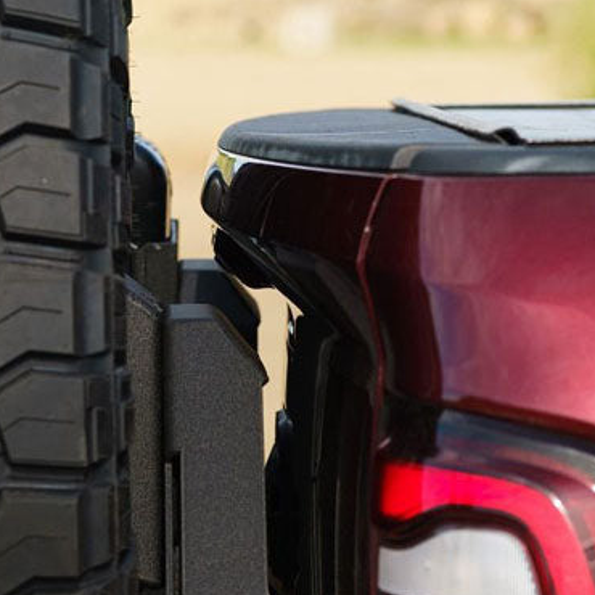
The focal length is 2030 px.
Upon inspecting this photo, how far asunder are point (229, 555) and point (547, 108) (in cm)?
138

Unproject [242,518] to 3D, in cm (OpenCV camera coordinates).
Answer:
(-6, 26, 236)

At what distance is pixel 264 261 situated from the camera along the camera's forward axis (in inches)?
96.5

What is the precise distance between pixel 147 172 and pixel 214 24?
49017mm

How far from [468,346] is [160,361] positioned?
24.5 inches

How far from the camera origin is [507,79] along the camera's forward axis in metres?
37.9

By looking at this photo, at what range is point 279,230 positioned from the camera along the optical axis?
2.22 m

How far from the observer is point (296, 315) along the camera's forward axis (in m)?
2.93

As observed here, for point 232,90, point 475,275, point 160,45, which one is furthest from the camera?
point 160,45

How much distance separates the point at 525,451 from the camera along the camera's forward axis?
1.82m

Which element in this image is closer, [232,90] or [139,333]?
[139,333]

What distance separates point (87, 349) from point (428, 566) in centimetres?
44

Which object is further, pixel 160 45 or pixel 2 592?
pixel 160 45

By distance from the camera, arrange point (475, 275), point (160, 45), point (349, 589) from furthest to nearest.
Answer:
point (160, 45), point (349, 589), point (475, 275)

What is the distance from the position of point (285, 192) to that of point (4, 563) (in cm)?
51

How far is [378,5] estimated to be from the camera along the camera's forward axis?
5031 centimetres

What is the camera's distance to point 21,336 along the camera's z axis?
204cm

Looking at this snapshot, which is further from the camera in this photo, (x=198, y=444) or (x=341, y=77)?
(x=341, y=77)

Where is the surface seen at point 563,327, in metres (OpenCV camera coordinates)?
(0.24, 0.03, 1.82)

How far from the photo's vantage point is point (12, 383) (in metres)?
2.04

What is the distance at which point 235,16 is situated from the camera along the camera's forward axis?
51.7 m

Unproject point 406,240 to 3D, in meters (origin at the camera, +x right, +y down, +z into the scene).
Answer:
(0.10, -0.05, 1.88)

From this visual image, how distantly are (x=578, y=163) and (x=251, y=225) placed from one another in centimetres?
58
